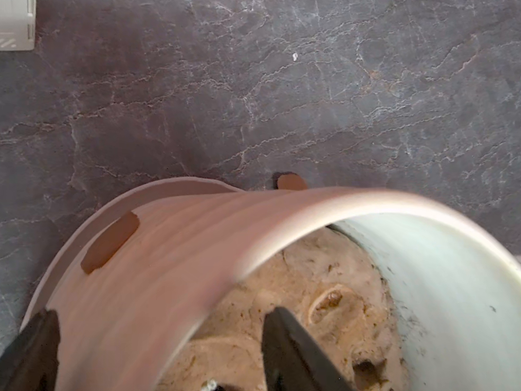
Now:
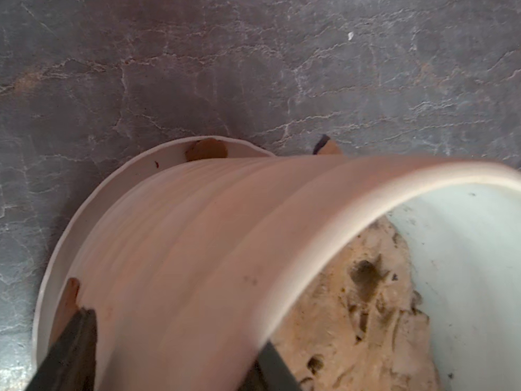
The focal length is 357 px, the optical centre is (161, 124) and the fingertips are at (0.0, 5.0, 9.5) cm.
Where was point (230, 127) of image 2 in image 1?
[186, 163]
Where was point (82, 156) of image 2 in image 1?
[39, 216]
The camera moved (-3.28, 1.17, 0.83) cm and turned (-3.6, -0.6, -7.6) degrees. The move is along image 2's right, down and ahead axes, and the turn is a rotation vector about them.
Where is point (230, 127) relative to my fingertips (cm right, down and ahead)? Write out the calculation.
Match in image 1: (186, 163)
Lens distortion: small
Corrected for the turn = (186, 163) rotated by (3.6, 0.6, 7.6) degrees = (186, 144)
Disparity in x = 186 - 230 = -44 px
Pixels from centre = 186 - 161 = 25 px
Depth = (focal length * move right - pixels from centre * move ahead) / disparity = (357 * (-3.28) - 25 * 0.83) / (-44) = (-1170.96 - 20.75) / (-44) = -1191.71 / (-44) = 27.1 cm
Right of the camera = (x - centre x) * depth / focal length = (230 - 161) * 27.1 / 357 = 5.2 cm
Down from the camera = (y - centre y) * depth / focal length = (127 - 124) * 27.1 / 357 = 0.2 cm
Offset = (right, down, depth) - fingertips = (5.2, 0.2, 27.1) - (0.0, 5.0, 9.5) = (5.2, -4.8, 17.6) cm
Between the fingers? no
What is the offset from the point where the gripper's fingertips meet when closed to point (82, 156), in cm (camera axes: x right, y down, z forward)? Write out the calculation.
Match in image 1: (39, 216)
Lens distortion: small
Corrected for the turn = (39, 216) rotated by (3.6, 0.6, 7.6) degrees = (35, 176)
Disparity in x = 35 - 82 = -47 px
Pixels from centre = 35 - 161 = -126 px
Depth = (focal length * move right - pixels from centre * move ahead) / disparity = (357 * (-3.28) - (-126) * 0.83) / (-47) = (-1170.96 - (-104.58)) / (-47) = -1066.38 / (-47) = 22.7 cm
Right of the camera = (x - centre x) * depth / focal length = (82 - 161) * 22.7 / 357 = -5.0 cm
Down from the camera = (y - centre y) * depth / focal length = (156 - 124) * 22.7 / 357 = 2.0 cm
Offset = (right, down, depth) - fingertips = (-5.0, 2.0, 22.7) - (0.0, 5.0, 9.5) = (-5.0, -3.0, 13.2) cm
Between the fingers? no
